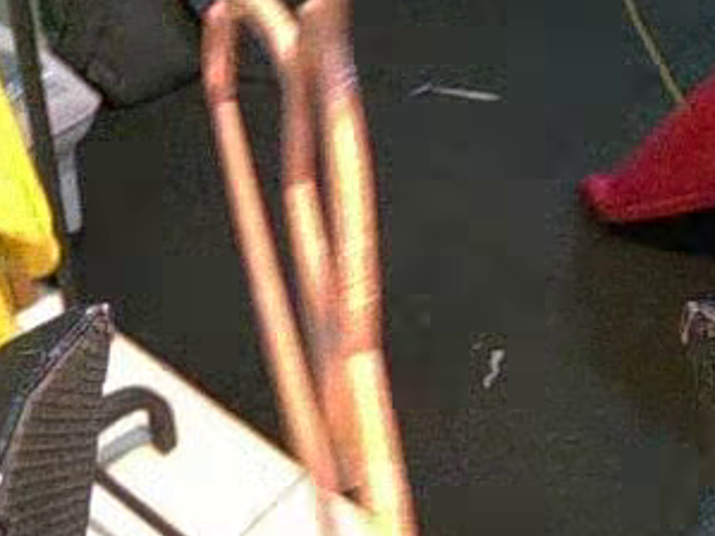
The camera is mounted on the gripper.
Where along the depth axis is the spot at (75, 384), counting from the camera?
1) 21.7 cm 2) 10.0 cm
2

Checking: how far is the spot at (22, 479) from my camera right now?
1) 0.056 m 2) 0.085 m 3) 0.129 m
2

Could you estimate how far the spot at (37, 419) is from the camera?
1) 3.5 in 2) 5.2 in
1

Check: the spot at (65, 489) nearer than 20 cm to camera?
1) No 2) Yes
2

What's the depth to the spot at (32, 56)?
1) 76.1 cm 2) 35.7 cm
1

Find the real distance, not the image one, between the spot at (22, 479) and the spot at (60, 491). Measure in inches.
0.3 in

